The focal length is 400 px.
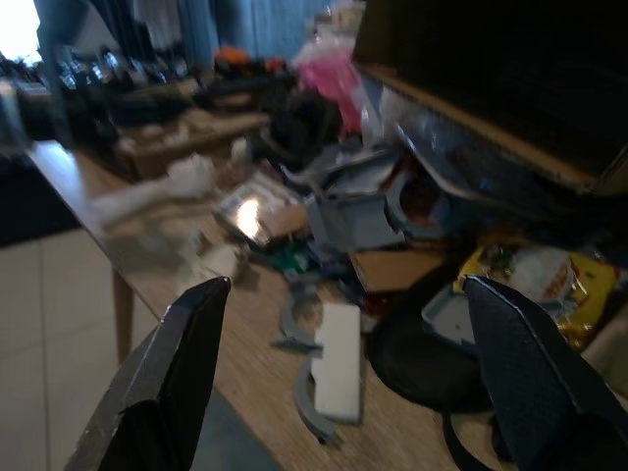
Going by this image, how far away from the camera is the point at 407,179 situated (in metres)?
0.35

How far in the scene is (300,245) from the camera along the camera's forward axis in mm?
351

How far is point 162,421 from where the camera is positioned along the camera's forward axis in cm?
6.7

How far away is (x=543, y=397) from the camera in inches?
2.84

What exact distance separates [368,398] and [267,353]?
7.4cm

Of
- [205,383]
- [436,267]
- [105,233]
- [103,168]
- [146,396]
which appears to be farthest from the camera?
[103,168]

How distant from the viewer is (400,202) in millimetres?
349

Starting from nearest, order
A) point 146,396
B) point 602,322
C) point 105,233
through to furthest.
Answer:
point 146,396 → point 602,322 → point 105,233

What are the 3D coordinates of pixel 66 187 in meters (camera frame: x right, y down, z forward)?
(-0.317, -0.055, 0.504)

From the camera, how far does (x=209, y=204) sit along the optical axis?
451 millimetres

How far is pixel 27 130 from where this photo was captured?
330mm

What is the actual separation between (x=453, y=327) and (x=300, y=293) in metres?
0.12

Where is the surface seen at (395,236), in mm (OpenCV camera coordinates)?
(66, 5, 326)

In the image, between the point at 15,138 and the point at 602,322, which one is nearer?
the point at 602,322

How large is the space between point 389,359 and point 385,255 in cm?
9.4

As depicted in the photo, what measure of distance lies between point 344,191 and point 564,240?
0.592ft

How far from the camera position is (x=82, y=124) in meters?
0.36

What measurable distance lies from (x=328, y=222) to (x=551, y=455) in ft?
0.82

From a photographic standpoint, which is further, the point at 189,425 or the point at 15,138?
the point at 15,138

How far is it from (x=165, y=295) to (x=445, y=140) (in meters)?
0.27

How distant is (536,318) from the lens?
8.1 centimetres

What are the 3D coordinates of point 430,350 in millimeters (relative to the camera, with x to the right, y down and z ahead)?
(73, 76, 252)

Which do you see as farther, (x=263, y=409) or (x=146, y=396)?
(x=263, y=409)
